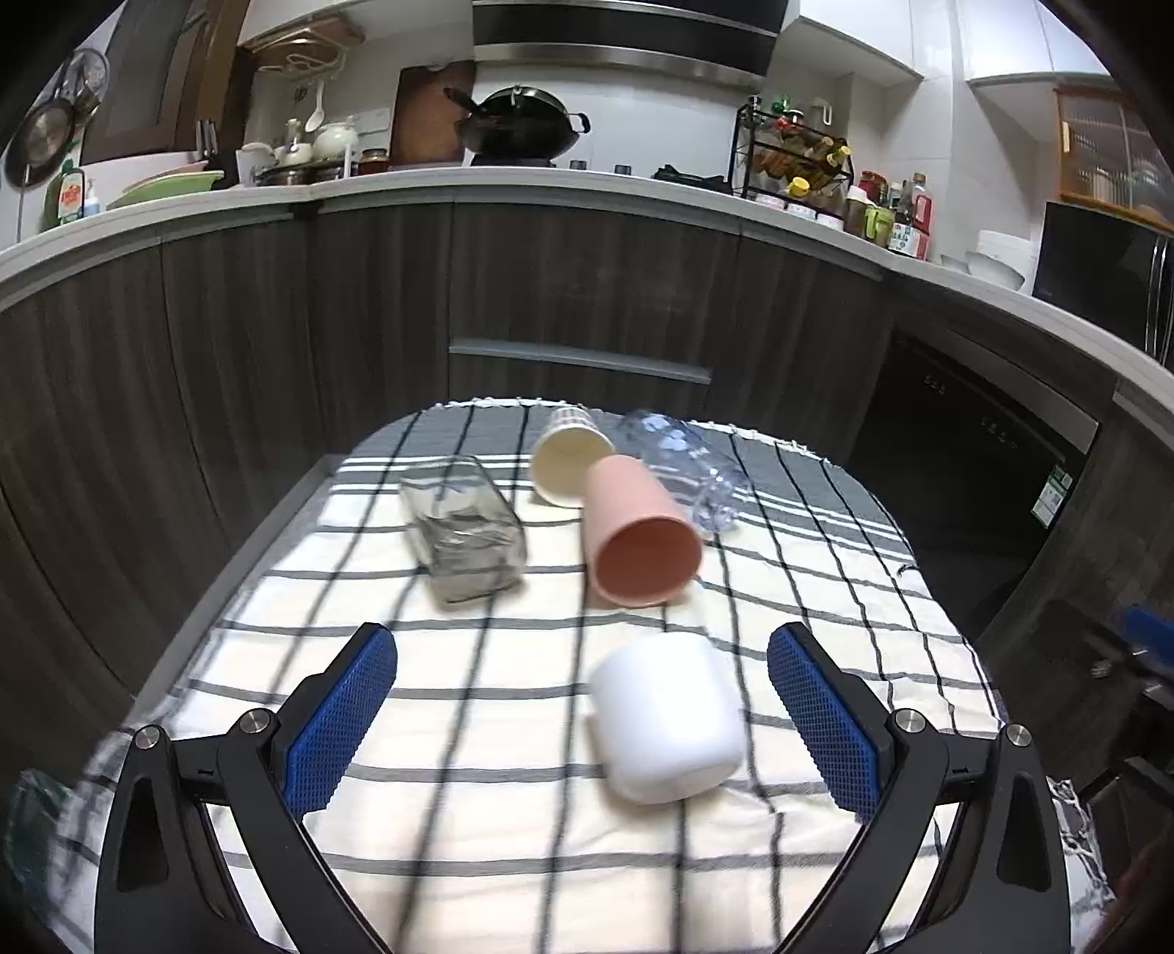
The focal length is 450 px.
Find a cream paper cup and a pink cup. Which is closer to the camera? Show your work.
Cream paper cup: at (572, 442), depth ≈ 36.1 cm
Pink cup: at (642, 548), depth ≈ 31.5 cm
Compare the depths: 31.5 < 36.1
Closer: pink cup
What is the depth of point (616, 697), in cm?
18.4
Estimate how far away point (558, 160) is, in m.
1.127
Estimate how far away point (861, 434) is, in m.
0.939
